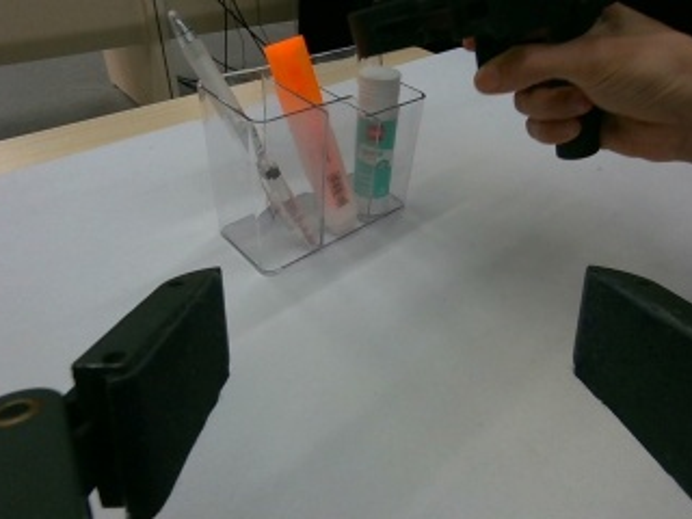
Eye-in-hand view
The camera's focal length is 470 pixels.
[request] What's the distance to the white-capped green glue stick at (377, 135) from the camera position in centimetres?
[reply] approx. 28.1 cm
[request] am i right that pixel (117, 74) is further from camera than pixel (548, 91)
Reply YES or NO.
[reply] YES
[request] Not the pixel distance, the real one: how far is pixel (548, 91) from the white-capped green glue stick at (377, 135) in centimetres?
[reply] approx. 9.7 cm
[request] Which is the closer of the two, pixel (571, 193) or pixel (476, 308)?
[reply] pixel (476, 308)
